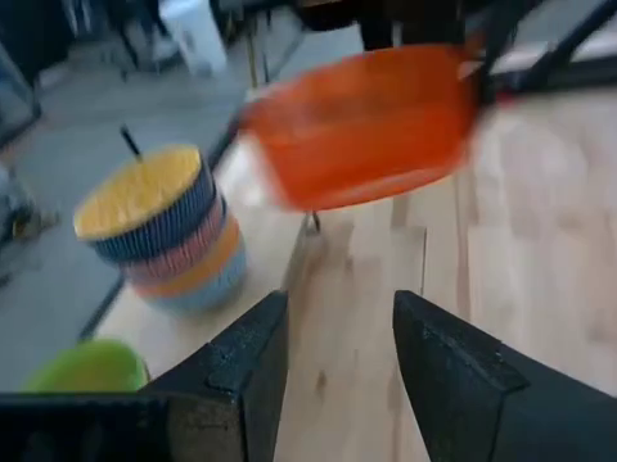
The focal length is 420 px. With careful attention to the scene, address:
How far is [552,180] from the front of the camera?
0.495 metres

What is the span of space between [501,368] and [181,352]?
38.0cm

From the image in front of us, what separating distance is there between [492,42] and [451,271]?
0.892ft

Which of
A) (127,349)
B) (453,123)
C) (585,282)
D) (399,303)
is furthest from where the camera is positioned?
(585,282)

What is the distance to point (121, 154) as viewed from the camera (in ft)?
10.469

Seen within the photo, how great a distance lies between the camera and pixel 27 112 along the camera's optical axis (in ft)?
14.535

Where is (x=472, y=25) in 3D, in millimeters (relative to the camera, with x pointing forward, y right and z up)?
(210, 82, 104)

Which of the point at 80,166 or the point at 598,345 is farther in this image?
the point at 80,166

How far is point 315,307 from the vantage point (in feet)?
1.467

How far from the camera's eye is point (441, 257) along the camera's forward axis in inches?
17.77

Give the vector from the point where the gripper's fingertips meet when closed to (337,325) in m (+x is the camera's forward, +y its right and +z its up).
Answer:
(0.314, 0.020, -0.076)

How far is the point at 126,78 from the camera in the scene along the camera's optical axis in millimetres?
4687

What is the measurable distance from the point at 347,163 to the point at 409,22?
0.086 m

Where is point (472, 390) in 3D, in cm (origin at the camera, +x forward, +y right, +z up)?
(6.6, 2.6, -2.6)

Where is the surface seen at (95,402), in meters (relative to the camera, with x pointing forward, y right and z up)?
(0.035, -0.018, -0.015)

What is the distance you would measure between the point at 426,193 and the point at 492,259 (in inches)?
5.41

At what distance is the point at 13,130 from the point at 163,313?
15.922 ft

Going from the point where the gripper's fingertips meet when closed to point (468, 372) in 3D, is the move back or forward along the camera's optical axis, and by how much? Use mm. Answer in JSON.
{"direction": "back", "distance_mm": 43}

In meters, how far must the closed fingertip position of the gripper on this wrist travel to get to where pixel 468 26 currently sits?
0.174

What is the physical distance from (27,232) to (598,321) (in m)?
3.076

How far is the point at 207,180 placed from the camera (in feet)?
1.169

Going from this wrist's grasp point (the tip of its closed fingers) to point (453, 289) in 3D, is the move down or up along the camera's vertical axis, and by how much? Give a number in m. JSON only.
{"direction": "down", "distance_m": 0.038}

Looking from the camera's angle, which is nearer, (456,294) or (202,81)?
(456,294)

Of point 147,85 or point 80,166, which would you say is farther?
point 147,85

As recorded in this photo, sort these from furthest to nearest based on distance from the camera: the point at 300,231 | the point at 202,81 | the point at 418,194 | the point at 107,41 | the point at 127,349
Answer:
the point at 107,41 > the point at 202,81 > the point at 418,194 > the point at 300,231 > the point at 127,349

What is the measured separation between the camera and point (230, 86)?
368.5 centimetres

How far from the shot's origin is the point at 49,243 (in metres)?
2.495
